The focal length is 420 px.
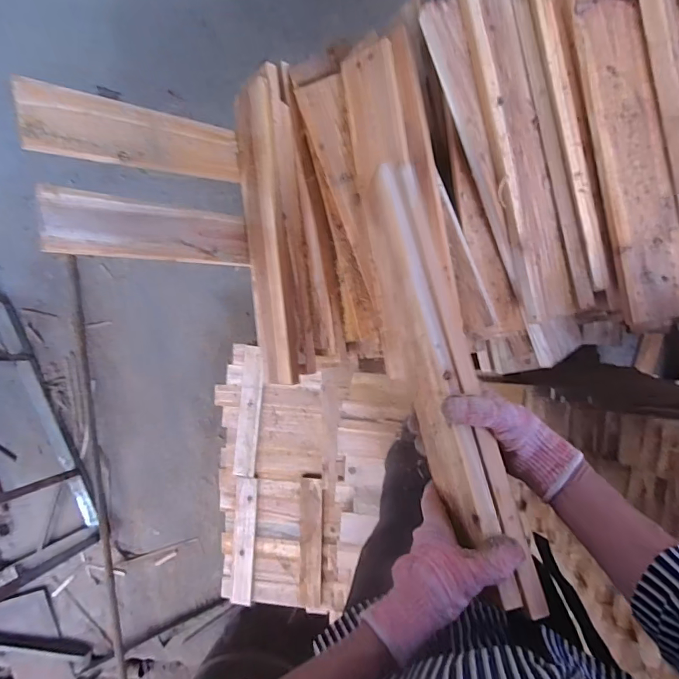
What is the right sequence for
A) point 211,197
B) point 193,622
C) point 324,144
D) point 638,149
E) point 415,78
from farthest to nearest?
point 193,622, point 211,197, point 324,144, point 415,78, point 638,149

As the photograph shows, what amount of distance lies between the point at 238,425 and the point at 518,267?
1.30 m

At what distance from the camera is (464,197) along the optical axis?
60.8cm

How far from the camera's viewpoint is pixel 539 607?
1.222 ft

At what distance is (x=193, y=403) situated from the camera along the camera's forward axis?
6.694 feet

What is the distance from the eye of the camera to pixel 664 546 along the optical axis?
1.104ft

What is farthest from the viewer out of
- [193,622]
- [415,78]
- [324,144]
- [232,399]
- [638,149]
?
[193,622]

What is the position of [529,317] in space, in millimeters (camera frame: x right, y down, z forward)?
(267, -32, 585)

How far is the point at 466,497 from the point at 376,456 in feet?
2.83

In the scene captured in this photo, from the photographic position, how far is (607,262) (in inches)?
22.23

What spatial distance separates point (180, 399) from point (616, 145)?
1.98 metres

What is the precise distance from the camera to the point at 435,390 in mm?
443

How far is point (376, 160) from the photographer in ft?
2.04

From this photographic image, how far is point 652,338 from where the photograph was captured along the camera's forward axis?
1.71 meters

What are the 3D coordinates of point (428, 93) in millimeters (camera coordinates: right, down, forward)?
(146, -403, 673)

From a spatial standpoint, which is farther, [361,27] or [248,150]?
[361,27]

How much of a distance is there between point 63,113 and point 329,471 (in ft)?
4.40

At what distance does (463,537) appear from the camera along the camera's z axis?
16.54 inches

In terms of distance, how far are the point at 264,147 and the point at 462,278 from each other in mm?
377

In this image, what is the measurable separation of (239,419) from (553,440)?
4.498 ft

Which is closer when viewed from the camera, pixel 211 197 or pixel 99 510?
pixel 211 197

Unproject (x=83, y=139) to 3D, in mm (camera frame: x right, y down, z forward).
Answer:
(-331, -260, 539)
